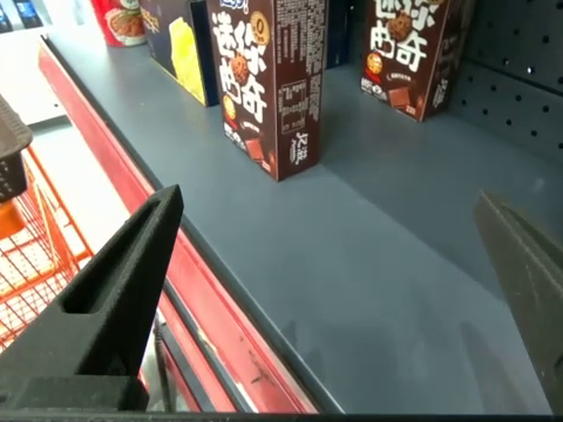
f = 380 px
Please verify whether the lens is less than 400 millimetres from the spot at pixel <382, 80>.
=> yes
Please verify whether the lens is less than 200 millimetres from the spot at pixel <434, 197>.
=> yes
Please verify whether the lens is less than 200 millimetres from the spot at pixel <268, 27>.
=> yes
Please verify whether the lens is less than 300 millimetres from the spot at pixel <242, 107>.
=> yes
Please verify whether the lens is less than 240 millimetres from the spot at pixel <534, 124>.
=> yes
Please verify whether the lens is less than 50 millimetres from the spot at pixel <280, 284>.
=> no
